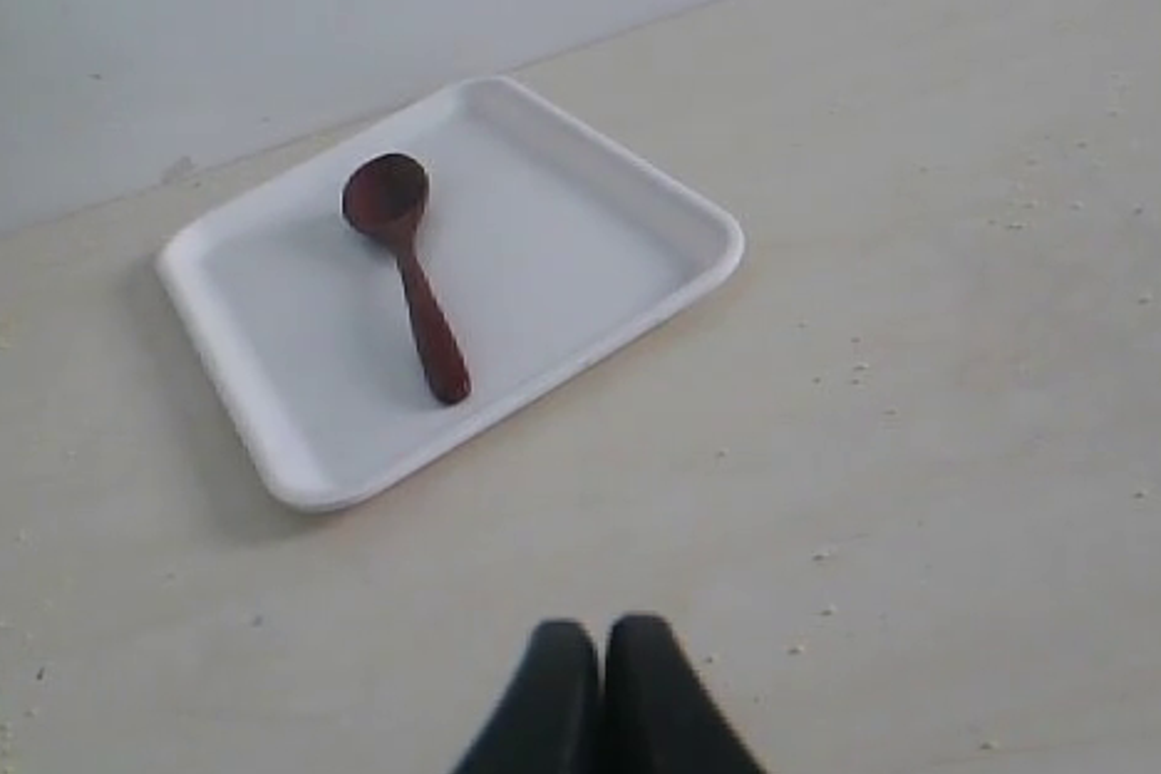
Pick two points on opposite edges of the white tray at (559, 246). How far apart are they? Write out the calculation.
Physical span: about 19.8 cm
Edge pixels: (221, 391), (643, 164)
Apparent span = sqrt((643 - 221)^2 + (391 - 164)^2) = 479 px
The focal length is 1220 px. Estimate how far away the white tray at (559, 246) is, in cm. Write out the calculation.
Distance from the camera = focal length * physical span / apparent span = 1220 * 19.8 / 479 = 50.4 cm
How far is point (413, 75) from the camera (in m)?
0.660
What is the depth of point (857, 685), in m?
0.309
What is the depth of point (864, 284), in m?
0.434
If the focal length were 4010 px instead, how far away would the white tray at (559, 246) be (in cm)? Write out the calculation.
Distance from the camera = focal length * physical span / apparent span = 4010 * 19.8 / 479 = 165.8 cm
